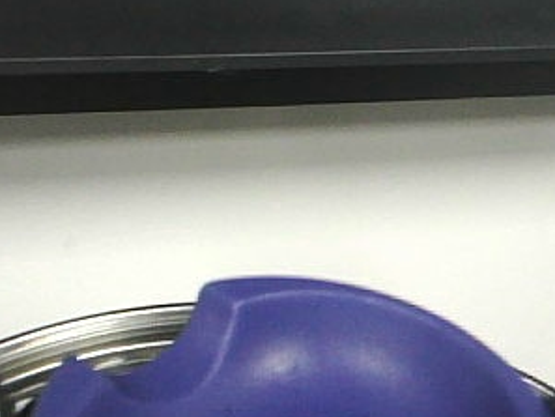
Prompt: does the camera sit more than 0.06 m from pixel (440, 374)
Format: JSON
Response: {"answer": true}

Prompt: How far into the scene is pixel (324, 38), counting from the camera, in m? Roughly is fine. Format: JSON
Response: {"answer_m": 0.38}

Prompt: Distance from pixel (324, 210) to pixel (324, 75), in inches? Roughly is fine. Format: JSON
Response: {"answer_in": 4}

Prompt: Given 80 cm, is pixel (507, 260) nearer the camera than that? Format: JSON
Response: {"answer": true}

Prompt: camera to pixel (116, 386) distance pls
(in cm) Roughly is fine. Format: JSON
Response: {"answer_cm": 11}

